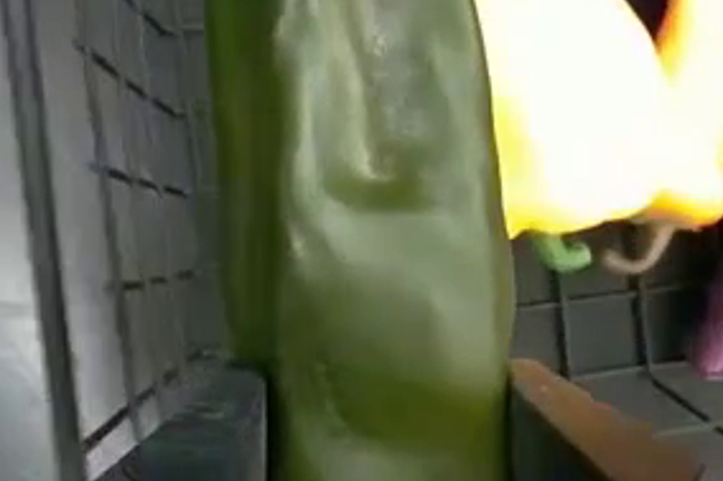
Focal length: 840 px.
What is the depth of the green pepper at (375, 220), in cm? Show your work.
True size ≈ 3.6 cm
Opposite edges: (219, 230), (501, 212)
Apparent size = √((501 - 219)² + (230 - 212)²) = 283 px
Depth = focal length · true size / apparent size = 840 · 3.6 / 283 = 10.7 cm
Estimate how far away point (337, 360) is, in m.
0.099
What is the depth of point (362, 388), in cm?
9.9
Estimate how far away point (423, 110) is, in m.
0.102
